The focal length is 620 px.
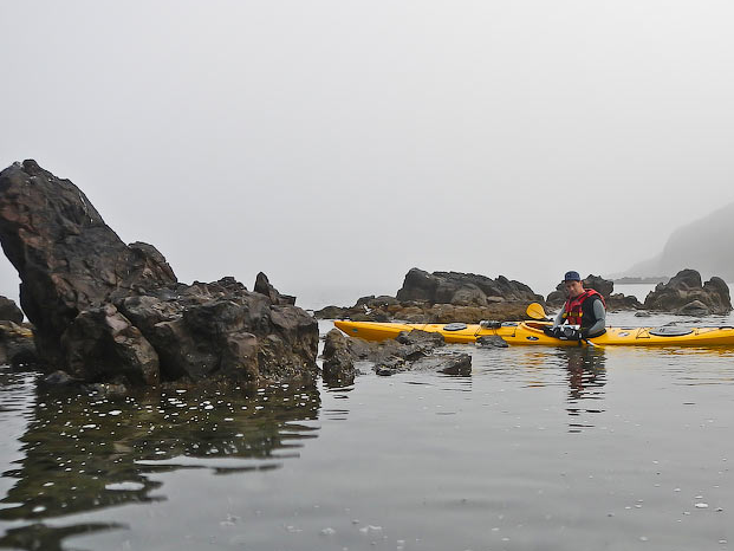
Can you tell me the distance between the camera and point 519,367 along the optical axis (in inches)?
625

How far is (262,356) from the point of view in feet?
46.7

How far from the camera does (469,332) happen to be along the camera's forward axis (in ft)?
74.4

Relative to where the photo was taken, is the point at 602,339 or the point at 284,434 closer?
the point at 284,434

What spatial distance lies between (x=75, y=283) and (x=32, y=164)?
13.6 ft

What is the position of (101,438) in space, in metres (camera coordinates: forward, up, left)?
(8.83, -2.25, 3.67)

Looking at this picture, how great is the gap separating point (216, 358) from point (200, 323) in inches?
34.2

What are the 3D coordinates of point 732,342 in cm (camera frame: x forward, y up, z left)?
(1864, -206, -1123)

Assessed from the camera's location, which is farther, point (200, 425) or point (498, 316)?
point (498, 316)

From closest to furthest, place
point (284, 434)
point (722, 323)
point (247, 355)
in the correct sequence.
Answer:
1. point (284, 434)
2. point (247, 355)
3. point (722, 323)

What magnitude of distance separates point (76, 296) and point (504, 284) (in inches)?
1758

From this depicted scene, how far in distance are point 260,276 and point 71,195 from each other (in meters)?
10.3

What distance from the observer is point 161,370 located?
547 inches

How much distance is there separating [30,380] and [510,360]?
40.1ft

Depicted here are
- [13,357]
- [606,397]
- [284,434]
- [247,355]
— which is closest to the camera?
[284,434]

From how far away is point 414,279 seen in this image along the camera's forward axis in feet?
174

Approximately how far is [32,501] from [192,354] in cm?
764

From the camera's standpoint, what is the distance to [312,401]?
1142cm

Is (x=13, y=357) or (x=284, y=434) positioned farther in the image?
(x=13, y=357)

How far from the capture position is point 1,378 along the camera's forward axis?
1561 centimetres

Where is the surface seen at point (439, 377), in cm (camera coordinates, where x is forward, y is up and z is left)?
(1421, -234, -166)

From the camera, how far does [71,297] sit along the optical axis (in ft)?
51.3

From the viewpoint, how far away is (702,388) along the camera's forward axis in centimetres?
1174
